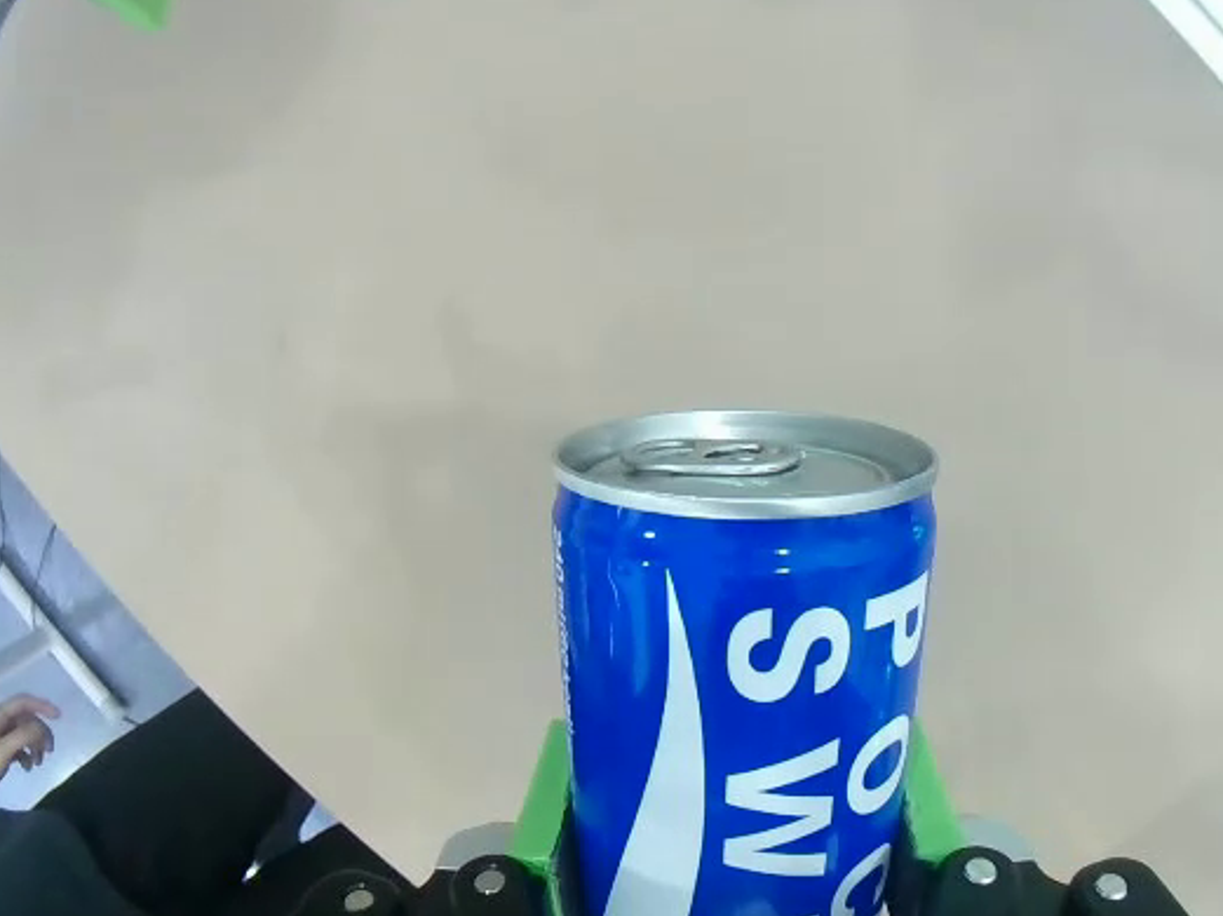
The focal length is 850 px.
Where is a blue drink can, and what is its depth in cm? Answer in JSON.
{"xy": [745, 555], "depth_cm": 9.1}
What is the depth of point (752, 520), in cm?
9.1
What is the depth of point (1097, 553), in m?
0.350
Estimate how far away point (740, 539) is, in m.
0.091
